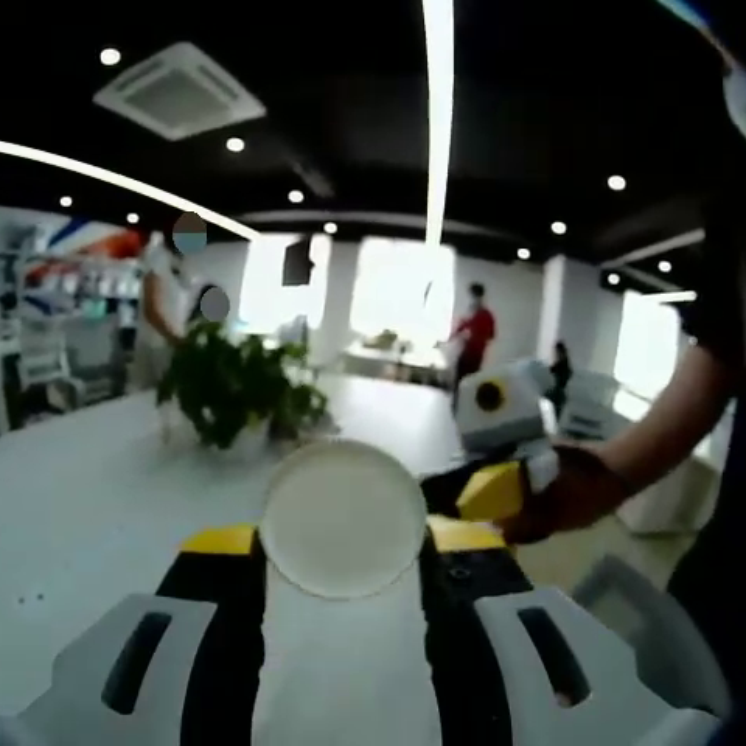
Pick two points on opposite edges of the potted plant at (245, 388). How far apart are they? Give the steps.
Physical span ≈ 24.7 cm
Opposite edges: (229, 447), (260, 339)
Apparent span = sqrt((260 - 229)^2 + (447 - 339)^2) = 112 px
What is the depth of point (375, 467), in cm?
10.3
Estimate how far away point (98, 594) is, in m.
0.27
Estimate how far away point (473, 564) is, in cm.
7.2
